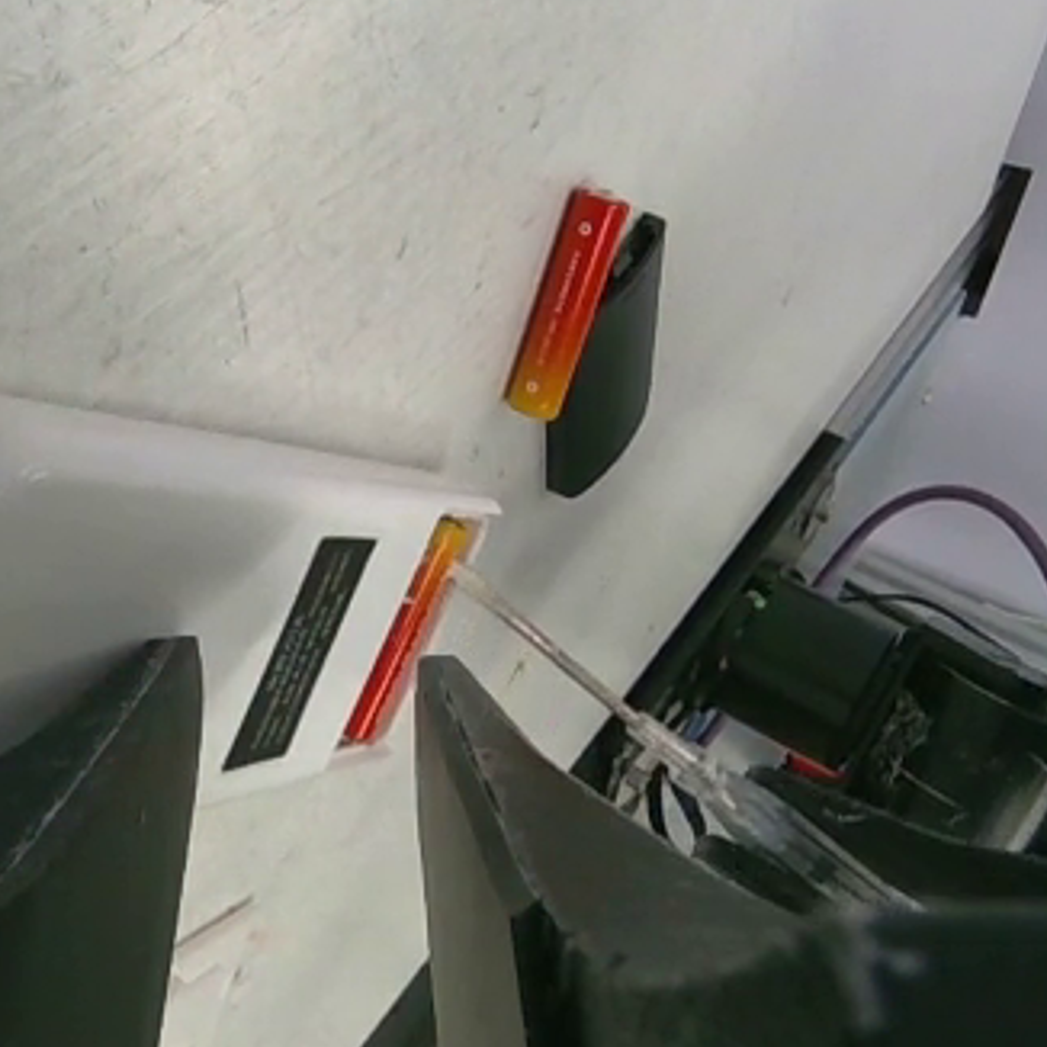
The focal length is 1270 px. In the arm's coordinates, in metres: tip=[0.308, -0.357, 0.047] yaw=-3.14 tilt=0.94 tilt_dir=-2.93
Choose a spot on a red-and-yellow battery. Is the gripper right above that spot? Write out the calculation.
Red-and-yellow battery: pixel (589, 239)
Spot straight below the gripper: (195, 611)
Gap right in the picture ≈ 0.113 m
Gap up in the picture ≈ 0.000 m
Picture right, in the arm's axes = (cos(yaw), sin(yaw)) = (cos(-3.14), sin(-3.14)) = (-1.000, -0.002)
Picture up, in the arm's axes = (-sin(yaw), cos(yaw)) = (0.002, -1.000)
Move = gap right * picture right + gap up * picture up = 0.113 * (-1.000, -0.002) + 0.000 * (0.002, -1.000) = (-0.113, 0.000) m
New position = tip + move = (0.308, -0.357) + (-0.113, 0.000) = (0.195, -0.357) m
Distance to move = sqrt((-0.113)^2 + 0.000^2) = 0.113 m
Lined up (within 0.02 m)? 0.113 >= 0.02, so no
